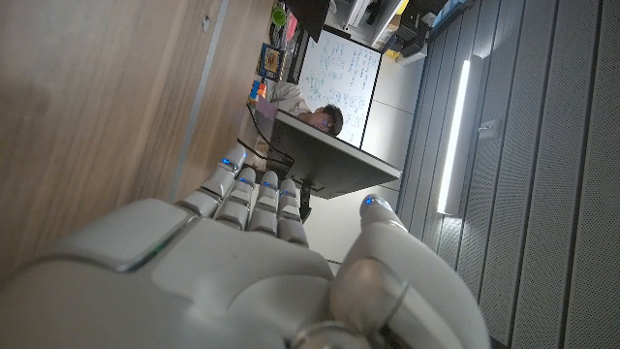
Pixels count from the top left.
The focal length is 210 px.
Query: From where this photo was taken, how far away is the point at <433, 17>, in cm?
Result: 230 cm
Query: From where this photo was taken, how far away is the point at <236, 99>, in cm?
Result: 42 cm
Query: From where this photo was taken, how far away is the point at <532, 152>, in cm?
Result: 134 cm
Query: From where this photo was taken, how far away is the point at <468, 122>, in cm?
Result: 179 cm
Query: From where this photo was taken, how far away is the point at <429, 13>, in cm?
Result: 224 cm
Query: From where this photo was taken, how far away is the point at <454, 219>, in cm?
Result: 175 cm
